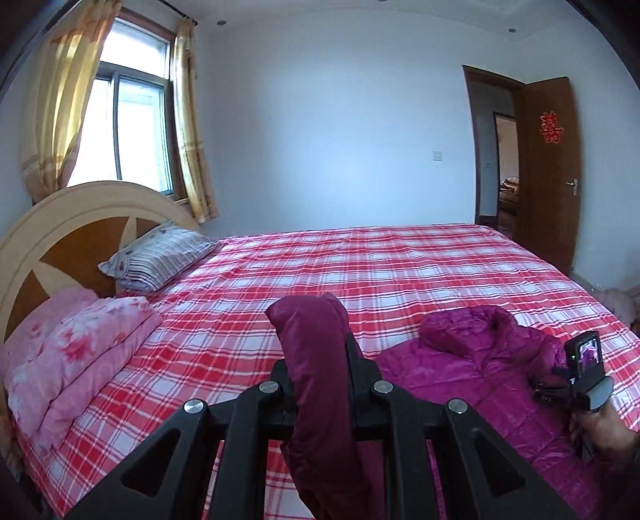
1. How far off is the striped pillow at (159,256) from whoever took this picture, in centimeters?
85.7 centimeters
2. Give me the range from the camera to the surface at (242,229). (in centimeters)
216.1 centimeters
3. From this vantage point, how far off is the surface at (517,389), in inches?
10.8 inches
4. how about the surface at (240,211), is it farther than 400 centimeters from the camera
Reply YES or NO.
NO
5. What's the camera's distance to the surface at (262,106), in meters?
1.711 meters
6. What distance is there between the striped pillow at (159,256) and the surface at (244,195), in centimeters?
133.5 centimeters
